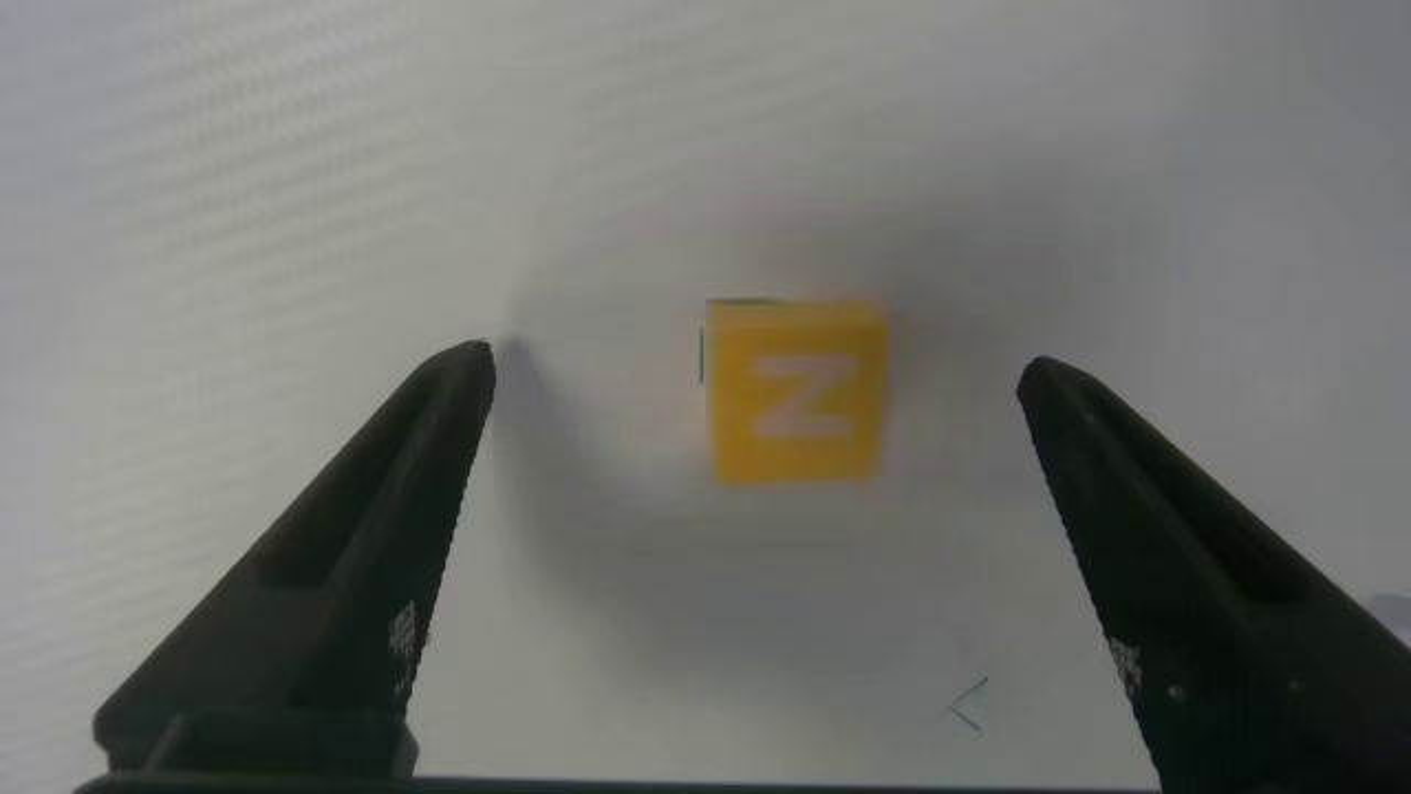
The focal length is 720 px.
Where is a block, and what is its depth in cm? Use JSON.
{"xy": [796, 353], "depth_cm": 11.7}
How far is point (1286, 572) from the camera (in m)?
0.080
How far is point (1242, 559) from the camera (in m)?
0.083
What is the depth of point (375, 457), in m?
0.094
